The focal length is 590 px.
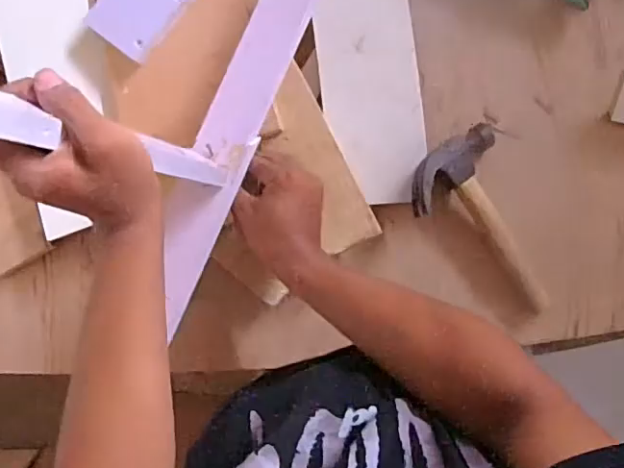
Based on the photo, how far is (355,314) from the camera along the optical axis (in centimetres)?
53.8

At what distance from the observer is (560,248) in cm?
65.2

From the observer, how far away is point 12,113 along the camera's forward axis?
289 millimetres

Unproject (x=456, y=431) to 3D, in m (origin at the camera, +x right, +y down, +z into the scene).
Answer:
(0.115, 0.150, 0.429)

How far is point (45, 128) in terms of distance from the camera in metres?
0.314

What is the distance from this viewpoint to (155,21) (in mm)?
628

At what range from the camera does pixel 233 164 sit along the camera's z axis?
0.578 m

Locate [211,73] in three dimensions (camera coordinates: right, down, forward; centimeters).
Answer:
(-11.8, -19.3, 68.6)

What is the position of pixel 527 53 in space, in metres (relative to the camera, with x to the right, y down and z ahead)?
(0.267, -0.214, 0.660)

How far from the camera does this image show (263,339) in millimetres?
715

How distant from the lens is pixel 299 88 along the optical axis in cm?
64.9

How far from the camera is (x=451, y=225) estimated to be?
0.667 meters
